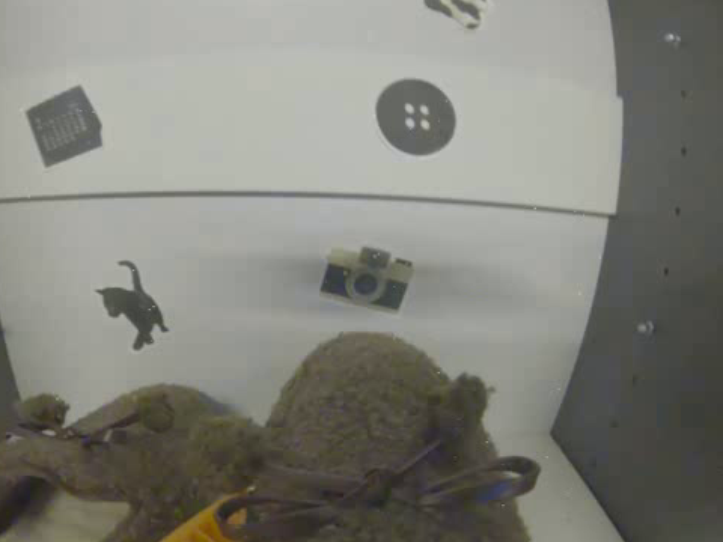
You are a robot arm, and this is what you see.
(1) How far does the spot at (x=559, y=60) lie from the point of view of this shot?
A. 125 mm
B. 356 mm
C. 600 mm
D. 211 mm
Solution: D
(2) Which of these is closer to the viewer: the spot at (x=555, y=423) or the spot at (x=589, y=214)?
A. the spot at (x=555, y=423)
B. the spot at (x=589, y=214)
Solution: B
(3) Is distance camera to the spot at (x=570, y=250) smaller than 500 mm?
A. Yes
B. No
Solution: A
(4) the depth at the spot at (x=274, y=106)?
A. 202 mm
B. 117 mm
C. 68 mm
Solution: A
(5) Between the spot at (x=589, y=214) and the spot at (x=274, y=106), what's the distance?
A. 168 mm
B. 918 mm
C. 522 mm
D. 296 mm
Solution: A
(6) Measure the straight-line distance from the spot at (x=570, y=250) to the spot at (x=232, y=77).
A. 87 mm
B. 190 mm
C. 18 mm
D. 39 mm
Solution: B
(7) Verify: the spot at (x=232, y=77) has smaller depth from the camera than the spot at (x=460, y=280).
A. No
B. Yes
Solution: B
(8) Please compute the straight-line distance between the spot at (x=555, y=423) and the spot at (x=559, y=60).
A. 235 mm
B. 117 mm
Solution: A
